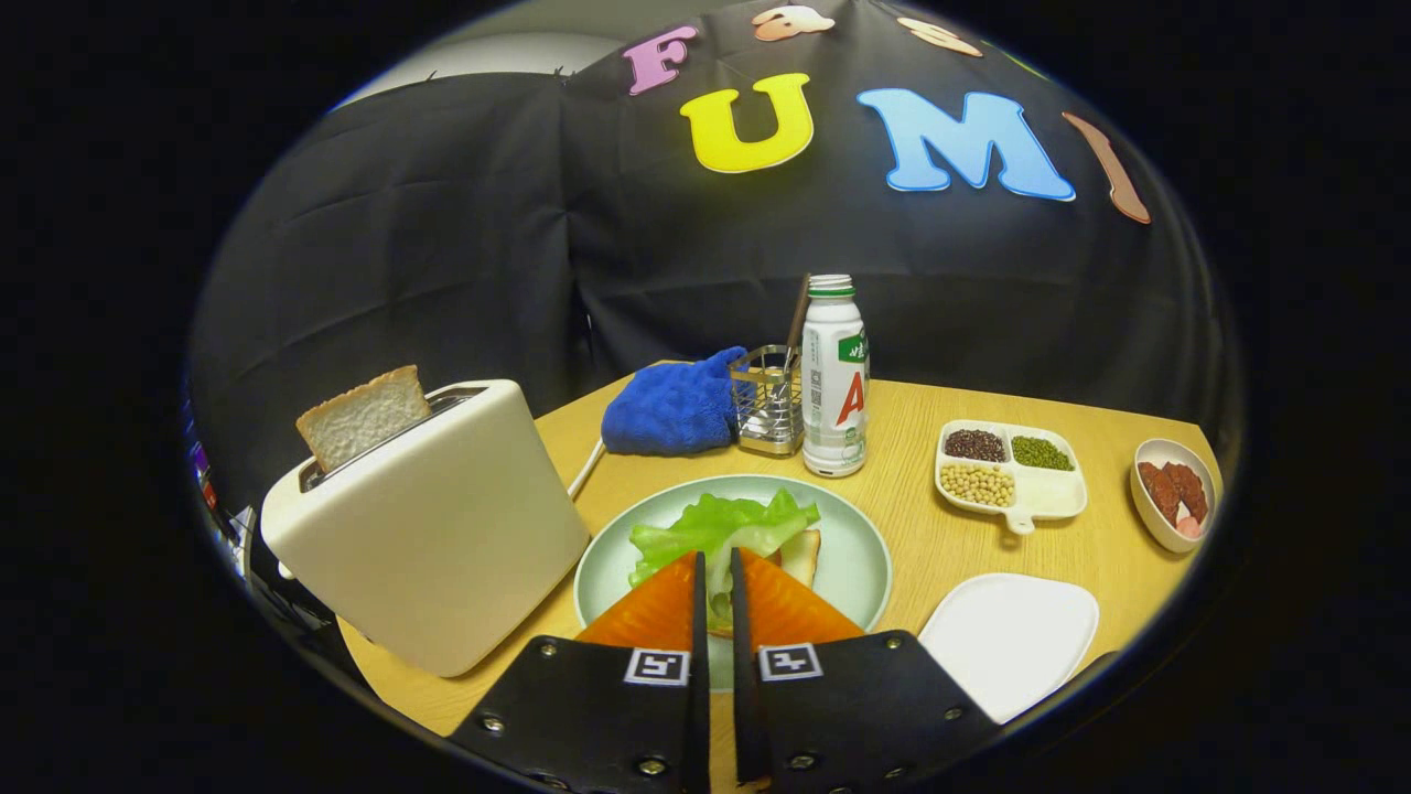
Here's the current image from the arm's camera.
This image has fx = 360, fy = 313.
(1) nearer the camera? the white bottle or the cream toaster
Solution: The cream toaster.
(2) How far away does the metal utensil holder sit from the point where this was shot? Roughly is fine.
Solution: Approx. 38 cm.
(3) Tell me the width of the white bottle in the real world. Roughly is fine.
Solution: Approx. 6 cm.
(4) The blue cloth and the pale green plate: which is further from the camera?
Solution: The blue cloth.
